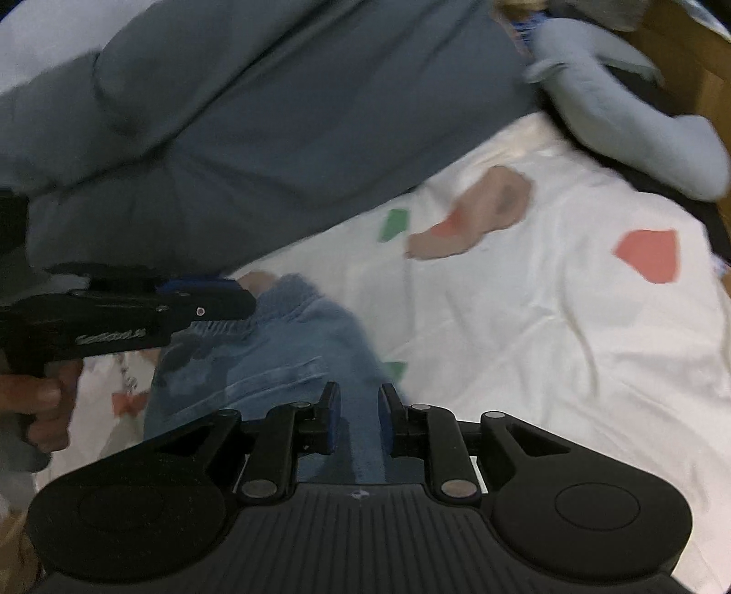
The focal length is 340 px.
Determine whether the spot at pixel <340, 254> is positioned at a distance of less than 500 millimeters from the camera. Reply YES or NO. YES
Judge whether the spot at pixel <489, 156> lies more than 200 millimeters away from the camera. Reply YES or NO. YES
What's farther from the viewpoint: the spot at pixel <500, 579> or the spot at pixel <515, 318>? spot at pixel <515, 318>
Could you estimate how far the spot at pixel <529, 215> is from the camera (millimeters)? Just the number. 273
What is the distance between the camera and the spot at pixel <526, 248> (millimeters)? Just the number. 266
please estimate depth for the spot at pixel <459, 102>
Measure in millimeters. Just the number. 290
